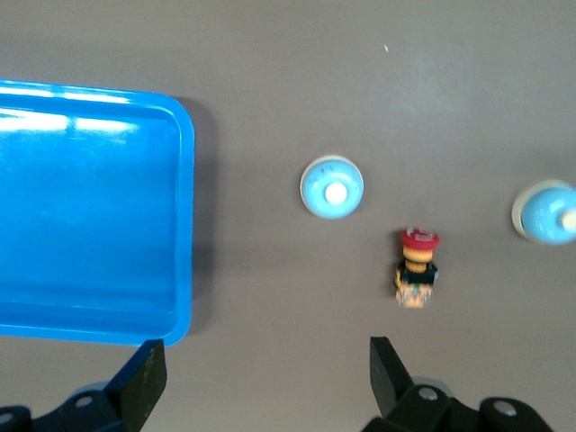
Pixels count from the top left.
To center the tray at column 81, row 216 on the gripper's axis, what sideways and vertical motion is required (inches)? Answer in a sentence.
It needs 8.3 in left and 1.4 in up.
Tell me which way, left or right, the TCP should go for the red-capped switch. Tell me briefly.
Confirmed: right.
What is the projected distance from the fingertips to the tray along the approach direction (inches)? Tell me briefly.
Roughly 8.4 in.
How far ahead of the fingertips, in the direction they point, is the red-capped switch (inches)? Tell me briefly.
7.5 in more.
